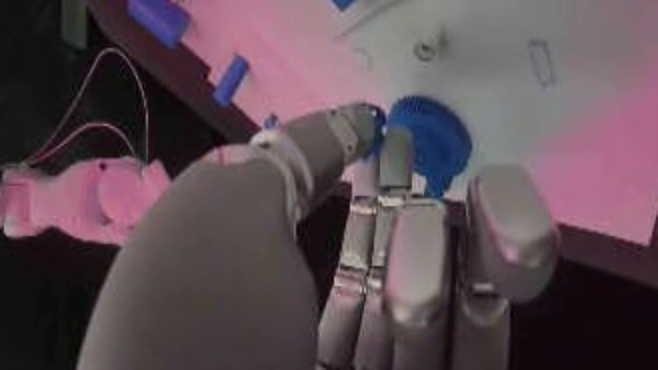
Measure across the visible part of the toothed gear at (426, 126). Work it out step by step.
Physical span ≈ 5.3 cm
Edges: (408, 96), (457, 176)
Span in the image = √((457 - 408)² + (176 - 96)²) = 94 px
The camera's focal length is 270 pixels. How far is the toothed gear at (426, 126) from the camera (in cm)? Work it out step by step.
Depth = focal length × physical span / span in the image = 270 × 5.3 / 94 = 15.2 cm
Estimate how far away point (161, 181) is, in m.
0.345
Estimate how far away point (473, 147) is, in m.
0.151
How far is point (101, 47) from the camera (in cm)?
91.8
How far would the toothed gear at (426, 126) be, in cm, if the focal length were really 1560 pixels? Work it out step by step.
Depth = focal length × physical span / span in the image = 1560 × 5.3 / 94 = 88.0 cm
